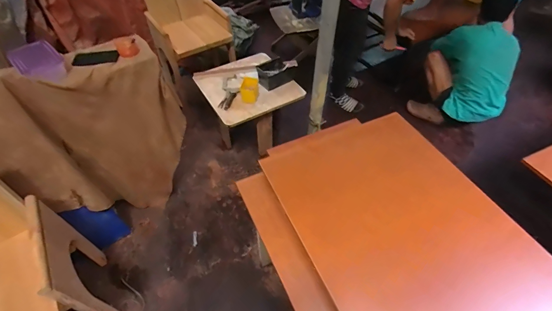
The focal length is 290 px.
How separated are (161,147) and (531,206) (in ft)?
6.63

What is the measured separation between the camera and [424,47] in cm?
203.8

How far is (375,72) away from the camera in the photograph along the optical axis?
2.35m

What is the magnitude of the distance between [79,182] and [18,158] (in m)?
0.26

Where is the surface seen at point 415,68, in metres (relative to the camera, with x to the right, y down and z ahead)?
(1.014, -0.630, 2.105)

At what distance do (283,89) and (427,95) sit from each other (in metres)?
1.14

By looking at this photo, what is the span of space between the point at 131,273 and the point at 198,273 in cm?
36.2

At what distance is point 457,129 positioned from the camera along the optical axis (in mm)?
2046

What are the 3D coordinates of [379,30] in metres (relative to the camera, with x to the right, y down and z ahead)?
(0.625, -0.756, 1.749)

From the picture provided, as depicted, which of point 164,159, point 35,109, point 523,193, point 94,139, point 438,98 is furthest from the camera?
point 438,98

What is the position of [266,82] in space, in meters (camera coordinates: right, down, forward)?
(-0.053, -0.409, 1.629)

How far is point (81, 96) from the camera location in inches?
43.09

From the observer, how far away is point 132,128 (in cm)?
129.1

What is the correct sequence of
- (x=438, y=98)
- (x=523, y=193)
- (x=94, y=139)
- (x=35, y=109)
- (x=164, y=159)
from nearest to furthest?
(x=35, y=109)
(x=94, y=139)
(x=164, y=159)
(x=523, y=193)
(x=438, y=98)

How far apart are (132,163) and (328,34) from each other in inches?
42.95

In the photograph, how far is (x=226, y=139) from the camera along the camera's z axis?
189.0cm

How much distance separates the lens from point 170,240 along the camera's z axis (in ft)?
5.11

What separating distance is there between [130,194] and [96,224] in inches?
9.62

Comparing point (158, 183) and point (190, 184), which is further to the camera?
point (190, 184)

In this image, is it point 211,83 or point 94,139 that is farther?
point 211,83

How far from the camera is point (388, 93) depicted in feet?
7.26

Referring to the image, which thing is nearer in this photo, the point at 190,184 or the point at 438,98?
the point at 190,184

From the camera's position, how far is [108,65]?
1.11 meters
